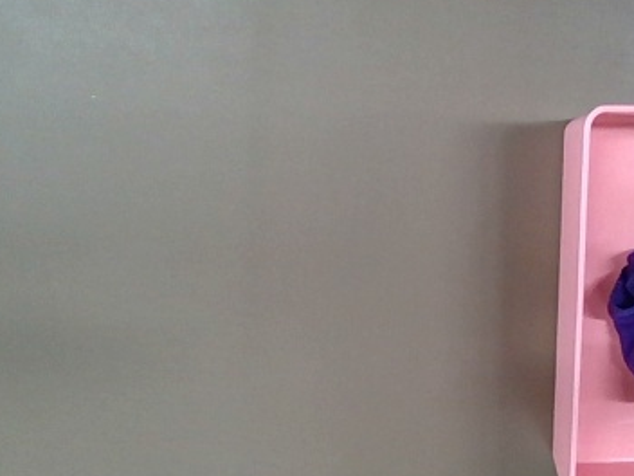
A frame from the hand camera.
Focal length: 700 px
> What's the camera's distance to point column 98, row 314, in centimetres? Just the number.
61.3
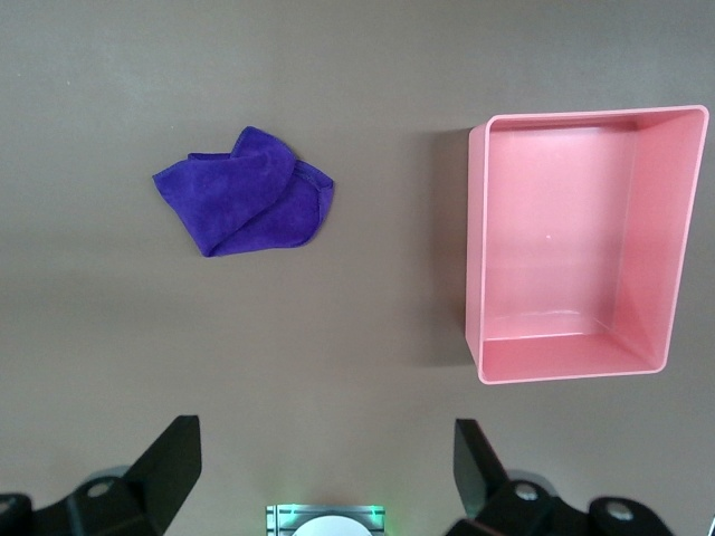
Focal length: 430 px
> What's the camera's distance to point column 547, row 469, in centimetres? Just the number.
70.6
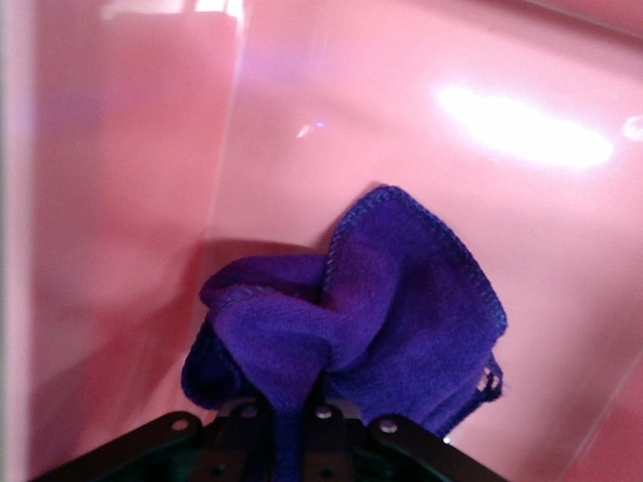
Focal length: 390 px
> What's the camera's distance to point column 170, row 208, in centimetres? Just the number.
12.8
